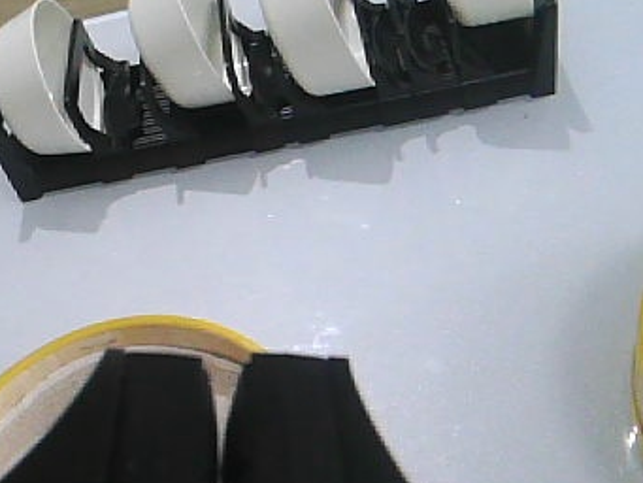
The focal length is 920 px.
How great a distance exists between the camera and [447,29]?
682 millimetres

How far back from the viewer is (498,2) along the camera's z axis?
62.5 centimetres

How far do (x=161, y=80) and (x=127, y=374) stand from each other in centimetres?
55.5

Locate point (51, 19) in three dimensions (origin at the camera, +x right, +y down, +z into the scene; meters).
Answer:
(-0.198, -0.163, 0.661)

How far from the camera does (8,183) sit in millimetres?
701

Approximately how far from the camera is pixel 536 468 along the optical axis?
496 mm

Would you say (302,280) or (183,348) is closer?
(183,348)

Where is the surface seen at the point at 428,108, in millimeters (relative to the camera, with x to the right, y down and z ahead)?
(76, -95, 669)

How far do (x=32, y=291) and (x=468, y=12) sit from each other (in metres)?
0.353

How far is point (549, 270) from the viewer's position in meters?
0.575

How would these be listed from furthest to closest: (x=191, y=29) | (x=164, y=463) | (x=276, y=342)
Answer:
1. (x=191, y=29)
2. (x=276, y=342)
3. (x=164, y=463)

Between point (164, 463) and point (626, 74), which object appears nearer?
point (164, 463)

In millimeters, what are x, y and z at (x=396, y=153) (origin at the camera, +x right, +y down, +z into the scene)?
(53, -62, 658)

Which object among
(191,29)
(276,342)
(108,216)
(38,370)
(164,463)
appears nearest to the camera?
(164,463)

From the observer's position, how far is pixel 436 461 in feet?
1.662

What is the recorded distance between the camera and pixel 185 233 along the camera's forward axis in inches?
25.25

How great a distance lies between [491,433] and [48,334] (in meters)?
0.287

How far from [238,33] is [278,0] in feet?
0.338

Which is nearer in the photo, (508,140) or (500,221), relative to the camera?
(500,221)

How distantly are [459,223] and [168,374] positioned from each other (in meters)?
0.512

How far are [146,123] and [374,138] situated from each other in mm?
174

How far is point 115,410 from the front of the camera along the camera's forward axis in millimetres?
98

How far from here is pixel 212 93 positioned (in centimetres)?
65.1
